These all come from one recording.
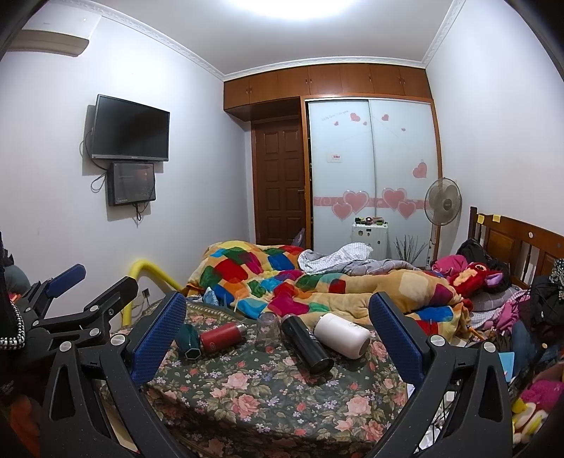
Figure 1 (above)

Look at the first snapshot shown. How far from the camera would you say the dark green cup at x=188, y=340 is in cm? 48.7 centimeters
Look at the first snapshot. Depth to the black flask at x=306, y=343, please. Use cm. 46.4 centimeters
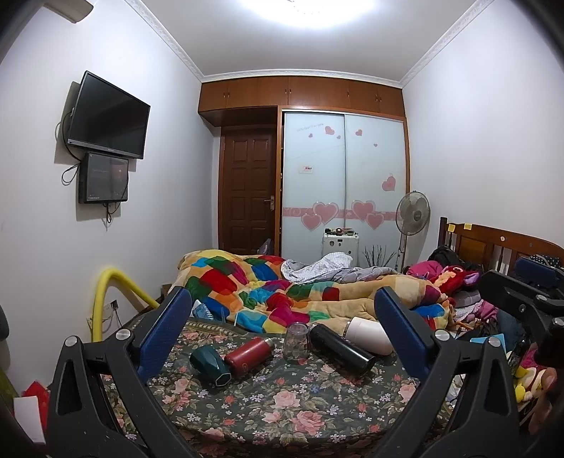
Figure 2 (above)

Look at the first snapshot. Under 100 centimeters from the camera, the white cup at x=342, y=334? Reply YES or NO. YES
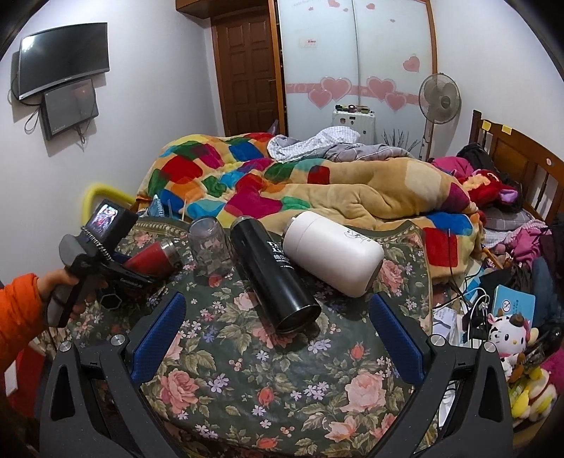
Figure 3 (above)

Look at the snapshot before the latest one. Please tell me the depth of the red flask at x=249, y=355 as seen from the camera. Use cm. 44.1 centimeters
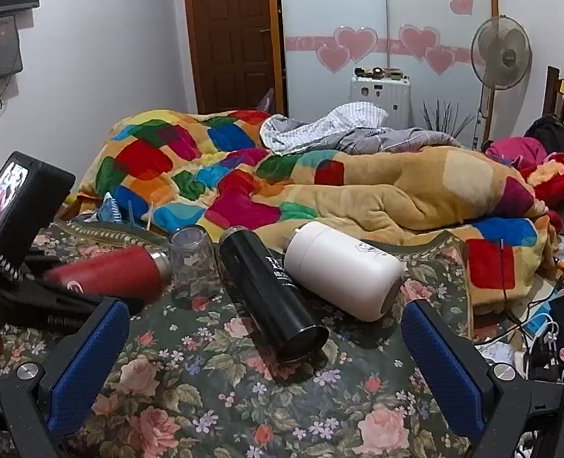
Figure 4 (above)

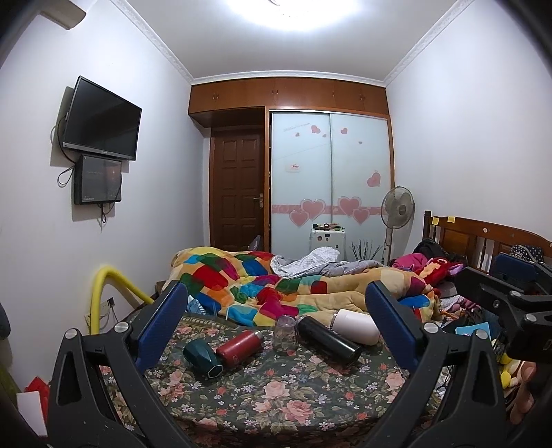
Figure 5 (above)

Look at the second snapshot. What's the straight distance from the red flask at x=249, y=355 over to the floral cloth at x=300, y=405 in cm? 16.9 centimeters
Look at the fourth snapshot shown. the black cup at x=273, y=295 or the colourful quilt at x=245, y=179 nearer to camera the black cup
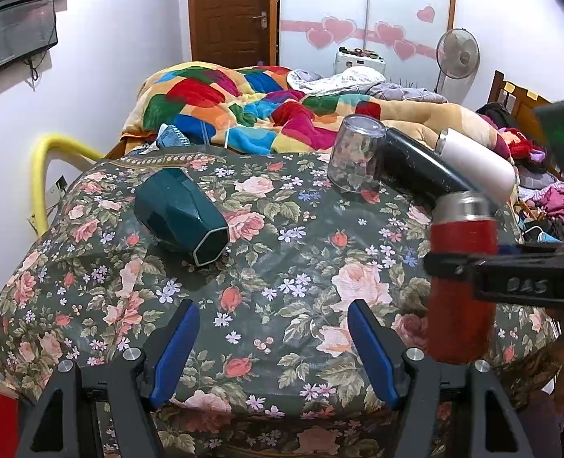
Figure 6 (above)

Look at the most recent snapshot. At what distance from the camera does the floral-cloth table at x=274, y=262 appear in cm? 24.0 centimeters
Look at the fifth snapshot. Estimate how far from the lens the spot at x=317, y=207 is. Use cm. 241.9 centimeters
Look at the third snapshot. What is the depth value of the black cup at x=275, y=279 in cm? 26.5 centimeters
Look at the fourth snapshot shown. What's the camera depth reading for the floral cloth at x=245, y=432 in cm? 27.8 centimeters
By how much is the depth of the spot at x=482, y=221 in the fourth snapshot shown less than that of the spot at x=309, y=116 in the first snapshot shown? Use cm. 156.5 centimeters
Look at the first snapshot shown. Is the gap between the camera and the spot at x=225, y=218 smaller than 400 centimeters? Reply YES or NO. YES
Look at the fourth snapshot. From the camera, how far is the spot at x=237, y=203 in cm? 75.9 centimeters
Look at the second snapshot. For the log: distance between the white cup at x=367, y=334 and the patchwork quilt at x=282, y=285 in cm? 66.2 centimeters
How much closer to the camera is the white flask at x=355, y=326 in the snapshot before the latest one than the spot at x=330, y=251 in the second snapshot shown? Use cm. 161.8 centimeters
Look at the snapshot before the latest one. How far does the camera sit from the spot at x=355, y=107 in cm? 221.5 centimeters
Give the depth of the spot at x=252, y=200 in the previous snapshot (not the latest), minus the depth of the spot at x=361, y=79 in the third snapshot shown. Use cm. 151.9 centimeters
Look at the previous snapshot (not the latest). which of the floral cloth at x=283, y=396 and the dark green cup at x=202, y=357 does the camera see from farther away the dark green cup
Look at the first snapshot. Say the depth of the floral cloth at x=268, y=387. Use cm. 39.6 centimeters
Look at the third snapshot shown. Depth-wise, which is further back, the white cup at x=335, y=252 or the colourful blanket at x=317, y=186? the colourful blanket
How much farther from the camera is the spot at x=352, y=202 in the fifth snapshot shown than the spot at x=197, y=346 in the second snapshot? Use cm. 183.5 centimeters
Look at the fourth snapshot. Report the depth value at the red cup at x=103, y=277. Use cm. 26.6 centimeters
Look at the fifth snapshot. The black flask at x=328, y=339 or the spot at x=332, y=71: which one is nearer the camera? the black flask at x=328, y=339
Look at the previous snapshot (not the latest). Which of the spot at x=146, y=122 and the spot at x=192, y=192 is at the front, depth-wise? the spot at x=146, y=122
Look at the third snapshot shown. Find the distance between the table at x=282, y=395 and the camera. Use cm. 20.3 centimeters
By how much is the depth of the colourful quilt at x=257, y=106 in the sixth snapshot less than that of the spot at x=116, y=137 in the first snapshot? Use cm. 30.0 centimeters
